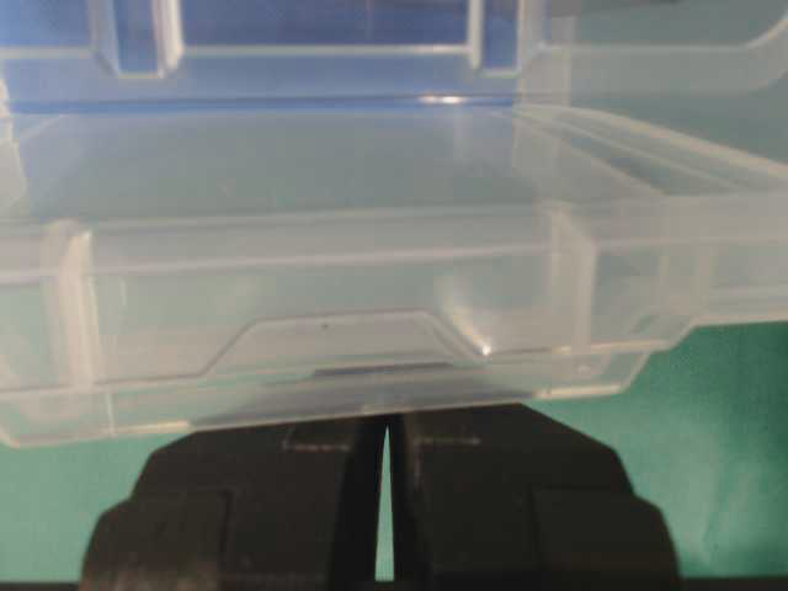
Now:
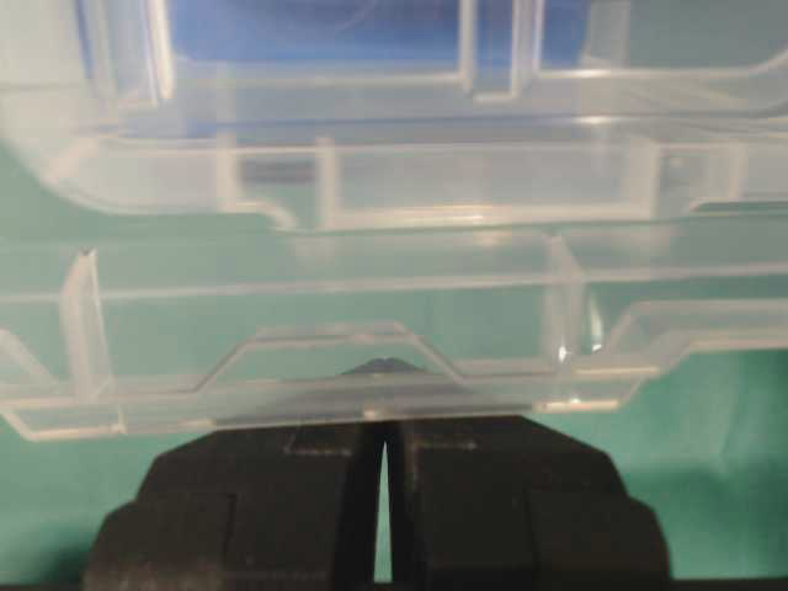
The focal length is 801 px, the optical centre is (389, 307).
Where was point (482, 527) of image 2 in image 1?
on the gripper
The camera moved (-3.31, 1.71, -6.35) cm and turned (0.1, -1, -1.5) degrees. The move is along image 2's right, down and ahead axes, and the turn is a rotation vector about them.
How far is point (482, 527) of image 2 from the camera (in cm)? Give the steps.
In image 1: it moves with the camera, so can't triangulate
Estimated depth: about 8.1 cm
